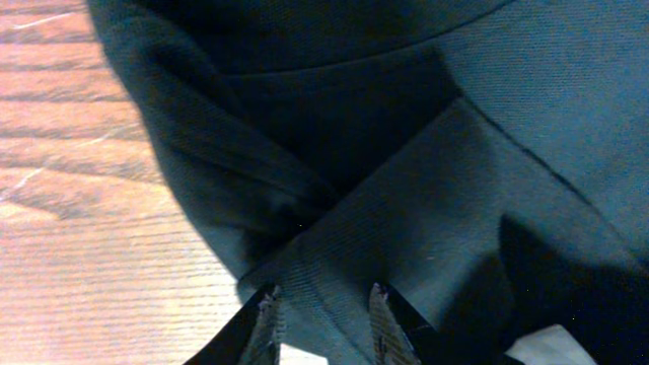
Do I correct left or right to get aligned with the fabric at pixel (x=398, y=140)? right
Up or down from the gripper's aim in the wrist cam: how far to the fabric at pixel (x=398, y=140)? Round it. 4 cm up
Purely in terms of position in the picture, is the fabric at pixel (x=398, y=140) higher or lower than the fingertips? higher
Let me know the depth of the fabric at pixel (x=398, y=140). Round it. 11 cm
